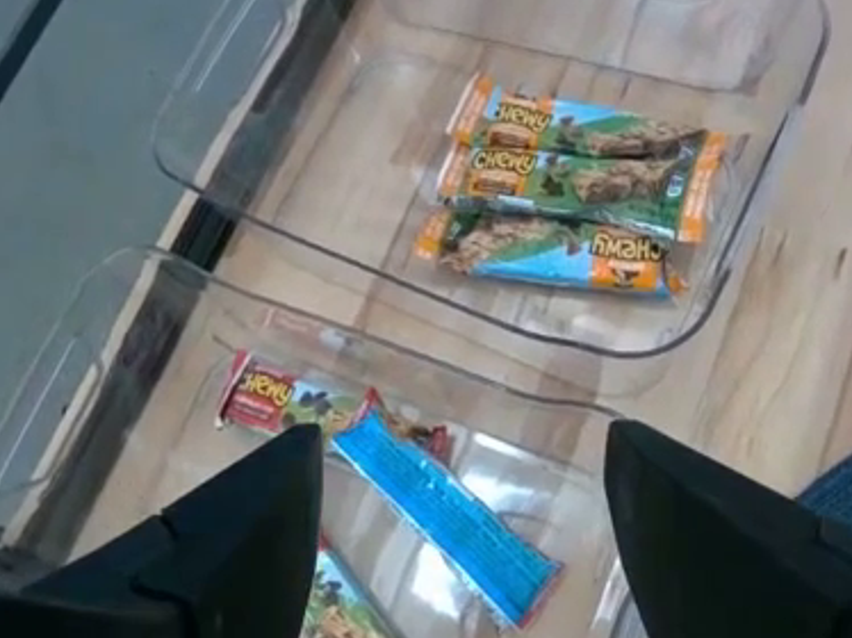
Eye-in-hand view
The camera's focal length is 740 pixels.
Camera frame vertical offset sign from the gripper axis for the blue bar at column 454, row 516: down
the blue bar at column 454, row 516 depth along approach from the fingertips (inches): 7.0
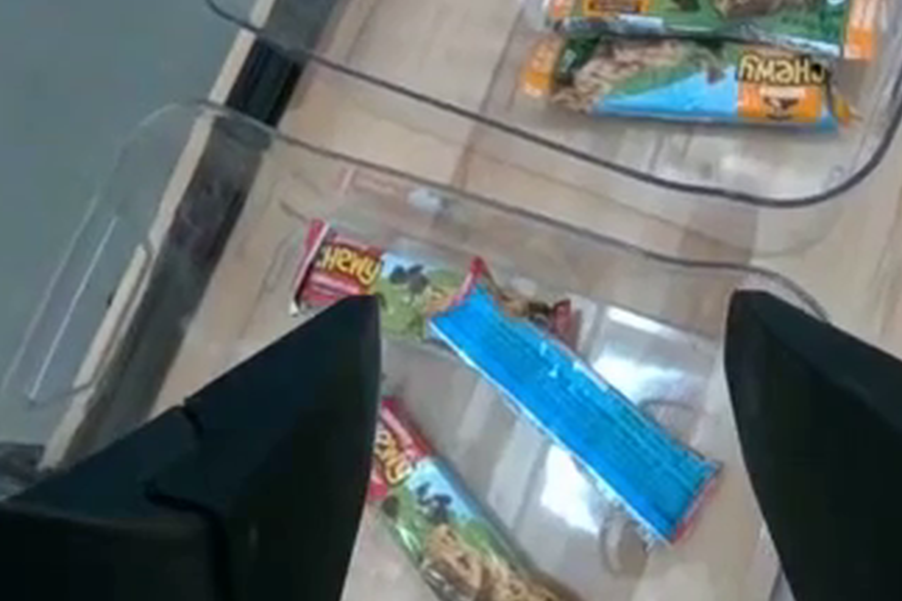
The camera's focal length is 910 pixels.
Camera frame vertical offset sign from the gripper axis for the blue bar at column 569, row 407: down
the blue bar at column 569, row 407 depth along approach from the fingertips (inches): 7.0
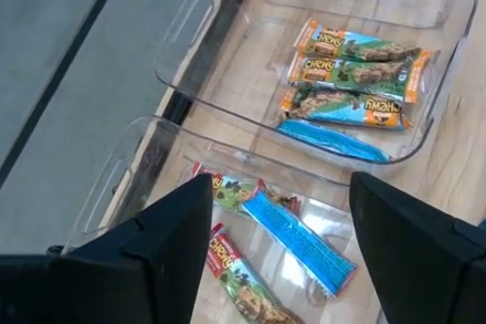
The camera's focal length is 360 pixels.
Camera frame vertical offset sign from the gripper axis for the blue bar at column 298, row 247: down
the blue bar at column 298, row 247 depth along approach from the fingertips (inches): 6.5
